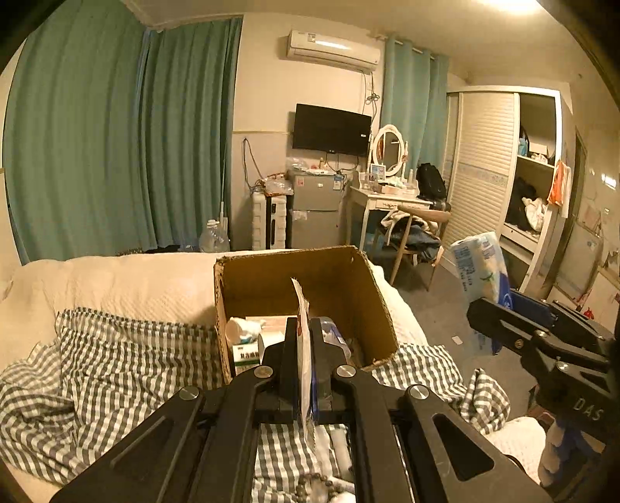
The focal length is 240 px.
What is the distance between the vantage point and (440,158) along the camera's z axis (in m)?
2.08

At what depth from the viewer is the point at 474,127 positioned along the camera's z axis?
154.9cm

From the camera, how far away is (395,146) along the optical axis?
1.97 meters

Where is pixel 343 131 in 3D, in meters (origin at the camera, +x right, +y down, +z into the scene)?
(0.375, -1.189, 1.864)

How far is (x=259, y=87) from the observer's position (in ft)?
5.27

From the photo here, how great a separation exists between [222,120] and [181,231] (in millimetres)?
1119

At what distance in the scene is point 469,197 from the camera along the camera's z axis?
5.969 ft

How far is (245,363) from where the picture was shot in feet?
1.07

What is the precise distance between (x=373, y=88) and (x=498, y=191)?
149.6cm

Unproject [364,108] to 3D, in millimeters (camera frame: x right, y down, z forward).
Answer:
(584, -1458, 1821)

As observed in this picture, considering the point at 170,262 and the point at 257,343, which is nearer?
the point at 257,343

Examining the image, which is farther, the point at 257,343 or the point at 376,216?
the point at 376,216

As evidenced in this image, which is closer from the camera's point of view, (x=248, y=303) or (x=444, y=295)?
(x=248, y=303)

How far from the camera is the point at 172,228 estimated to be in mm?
2069

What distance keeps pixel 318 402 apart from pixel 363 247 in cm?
209.2

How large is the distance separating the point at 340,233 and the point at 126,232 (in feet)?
6.60

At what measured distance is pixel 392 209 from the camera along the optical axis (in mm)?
1874
